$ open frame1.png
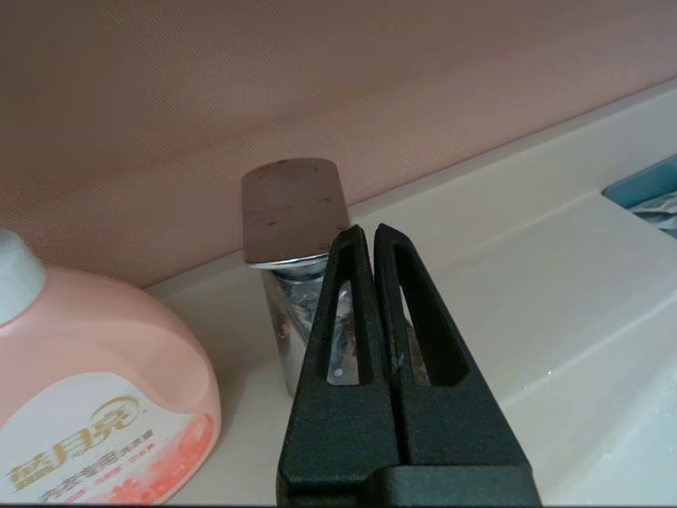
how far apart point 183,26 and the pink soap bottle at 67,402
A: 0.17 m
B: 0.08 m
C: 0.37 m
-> A
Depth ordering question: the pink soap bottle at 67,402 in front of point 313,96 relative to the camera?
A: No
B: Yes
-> B
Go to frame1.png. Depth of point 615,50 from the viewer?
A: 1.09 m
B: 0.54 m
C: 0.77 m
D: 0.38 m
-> D
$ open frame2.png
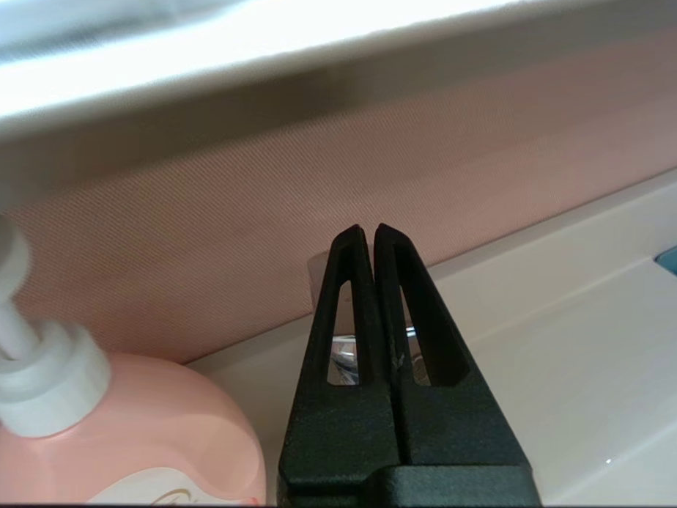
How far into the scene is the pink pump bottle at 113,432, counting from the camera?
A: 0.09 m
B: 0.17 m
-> B
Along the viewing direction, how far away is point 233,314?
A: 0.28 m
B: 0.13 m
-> A
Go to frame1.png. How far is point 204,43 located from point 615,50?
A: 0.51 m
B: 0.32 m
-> B
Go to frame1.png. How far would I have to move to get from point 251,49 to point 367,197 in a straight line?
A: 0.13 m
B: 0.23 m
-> A
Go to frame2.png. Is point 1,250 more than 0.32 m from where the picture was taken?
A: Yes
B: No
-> B
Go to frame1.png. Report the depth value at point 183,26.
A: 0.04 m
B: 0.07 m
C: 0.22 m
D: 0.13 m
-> C
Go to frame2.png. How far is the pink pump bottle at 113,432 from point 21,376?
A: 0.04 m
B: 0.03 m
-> A
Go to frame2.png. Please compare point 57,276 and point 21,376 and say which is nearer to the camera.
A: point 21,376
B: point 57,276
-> A
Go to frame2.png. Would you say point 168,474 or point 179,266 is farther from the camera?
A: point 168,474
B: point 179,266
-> B
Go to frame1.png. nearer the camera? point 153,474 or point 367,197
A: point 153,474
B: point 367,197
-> A
